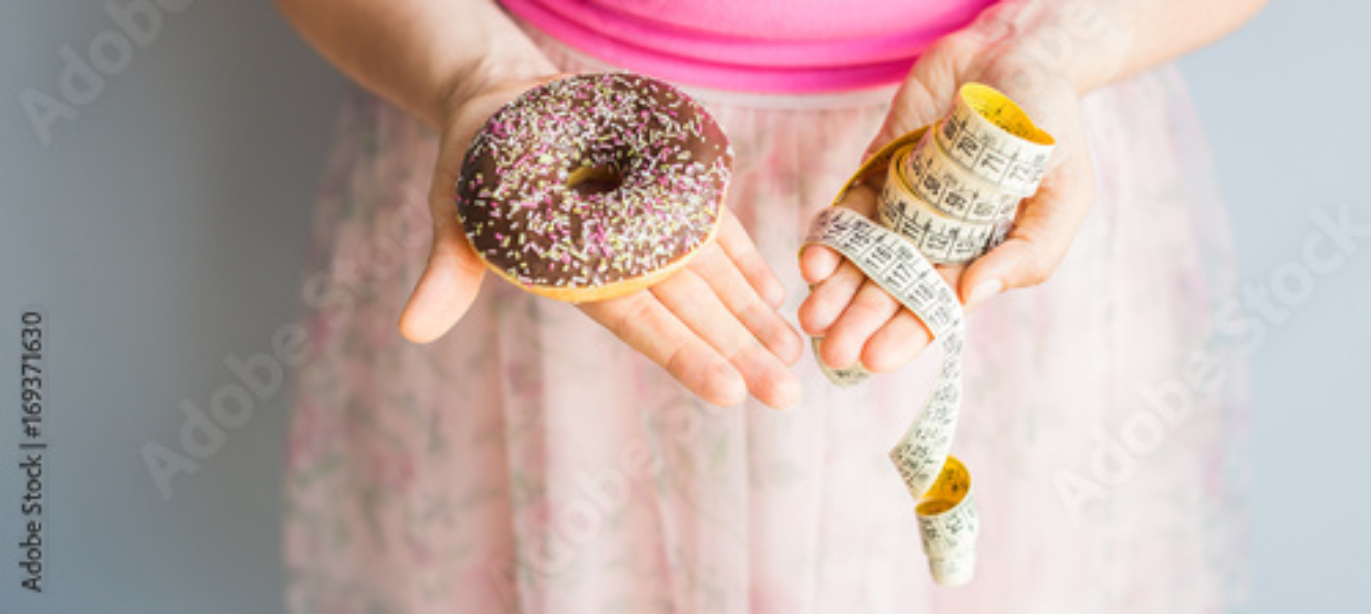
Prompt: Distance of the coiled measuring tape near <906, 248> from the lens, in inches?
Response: Somewhere near 25.0 in.

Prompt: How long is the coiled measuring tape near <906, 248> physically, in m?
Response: Roughly 0.156 m.

